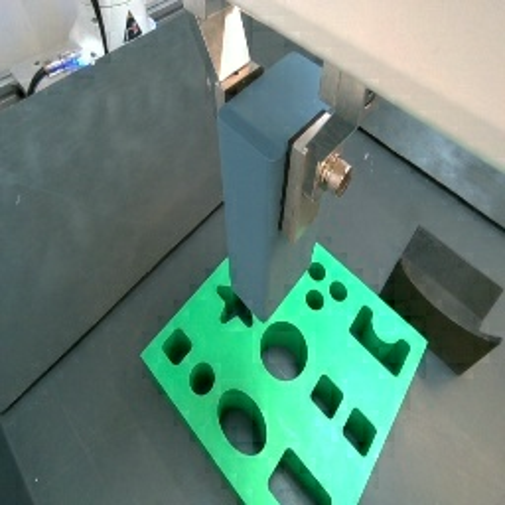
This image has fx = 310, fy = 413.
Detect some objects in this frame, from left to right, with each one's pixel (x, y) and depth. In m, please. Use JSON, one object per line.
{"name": "green shape sorting board", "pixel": [306, 399], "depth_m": 0.318}
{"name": "black curved block", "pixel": [444, 298], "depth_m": 0.425}

